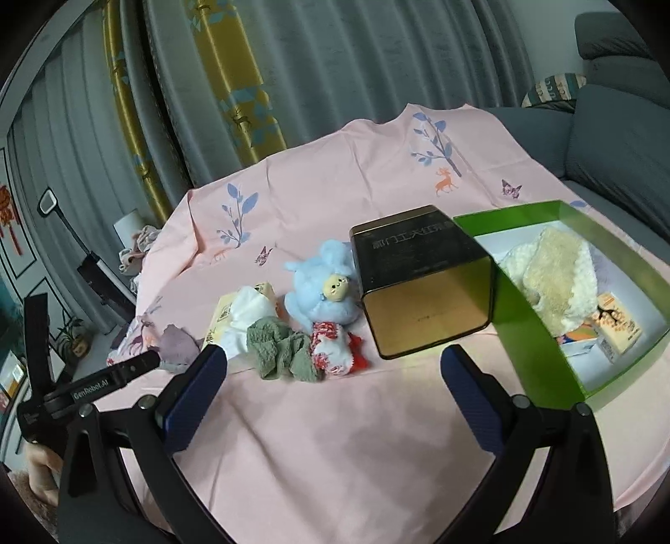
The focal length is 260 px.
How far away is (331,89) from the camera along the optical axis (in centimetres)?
88.1

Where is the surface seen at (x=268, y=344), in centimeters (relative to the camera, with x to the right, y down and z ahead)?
(-6.9, 7.1, 24.8)

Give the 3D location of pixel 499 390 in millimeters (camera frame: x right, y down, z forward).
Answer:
(57, 41, 70)

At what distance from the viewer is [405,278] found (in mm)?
207

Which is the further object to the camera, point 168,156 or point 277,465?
point 168,156

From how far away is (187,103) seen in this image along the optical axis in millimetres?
837

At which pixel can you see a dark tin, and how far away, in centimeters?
(419, 280), 20.5 centimeters

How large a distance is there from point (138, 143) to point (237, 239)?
2.979 feet

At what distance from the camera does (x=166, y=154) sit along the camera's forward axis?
37.69 inches

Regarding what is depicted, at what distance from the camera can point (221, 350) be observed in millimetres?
106

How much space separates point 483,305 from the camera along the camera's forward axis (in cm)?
22.4

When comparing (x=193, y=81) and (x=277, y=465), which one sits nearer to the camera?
(x=277, y=465)

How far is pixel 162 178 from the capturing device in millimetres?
959

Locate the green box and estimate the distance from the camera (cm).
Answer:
(532, 335), 15.1 cm

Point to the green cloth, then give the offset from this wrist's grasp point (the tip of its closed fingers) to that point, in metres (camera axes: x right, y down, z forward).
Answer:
(281,350), offset (-0.059, 0.042, 0.129)

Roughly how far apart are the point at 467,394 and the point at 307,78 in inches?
46.28

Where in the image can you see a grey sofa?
(620, 147)

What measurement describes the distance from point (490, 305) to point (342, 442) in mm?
191

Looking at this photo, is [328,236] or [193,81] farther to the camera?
[193,81]

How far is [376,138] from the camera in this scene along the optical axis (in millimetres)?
616

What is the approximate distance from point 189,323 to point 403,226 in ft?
1.372
